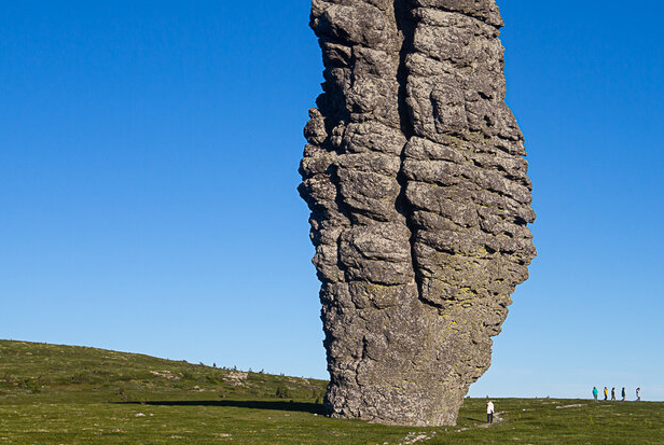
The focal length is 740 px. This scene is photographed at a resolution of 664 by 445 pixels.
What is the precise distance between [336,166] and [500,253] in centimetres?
1633

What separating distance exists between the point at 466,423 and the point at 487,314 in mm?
9563

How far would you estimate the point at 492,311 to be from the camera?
207ft

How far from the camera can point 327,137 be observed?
218ft

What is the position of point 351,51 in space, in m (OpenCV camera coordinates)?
(1.91, -14.66, 64.10)

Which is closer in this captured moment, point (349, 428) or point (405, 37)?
point (349, 428)

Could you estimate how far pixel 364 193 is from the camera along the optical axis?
6160cm

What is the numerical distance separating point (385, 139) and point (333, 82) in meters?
7.64

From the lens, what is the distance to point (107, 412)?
60.2 meters

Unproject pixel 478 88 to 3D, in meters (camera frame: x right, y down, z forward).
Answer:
(12.93, -11.74, 64.23)

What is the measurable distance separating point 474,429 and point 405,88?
2887 cm

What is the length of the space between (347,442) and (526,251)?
94.9 ft

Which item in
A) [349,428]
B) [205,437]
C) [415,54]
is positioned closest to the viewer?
[205,437]

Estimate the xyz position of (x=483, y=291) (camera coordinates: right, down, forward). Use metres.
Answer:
(13.13, 5.91, 62.45)

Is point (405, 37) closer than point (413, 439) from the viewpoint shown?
No

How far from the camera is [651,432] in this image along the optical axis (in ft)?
168

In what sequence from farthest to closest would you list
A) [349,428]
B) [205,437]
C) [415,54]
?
[415,54], [349,428], [205,437]

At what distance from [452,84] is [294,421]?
30.7m

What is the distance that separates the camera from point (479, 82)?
64.2 meters

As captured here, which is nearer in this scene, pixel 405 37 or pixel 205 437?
pixel 205 437

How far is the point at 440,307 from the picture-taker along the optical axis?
199 ft

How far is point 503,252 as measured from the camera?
64.4 meters

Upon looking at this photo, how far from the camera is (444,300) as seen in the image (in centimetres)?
6018
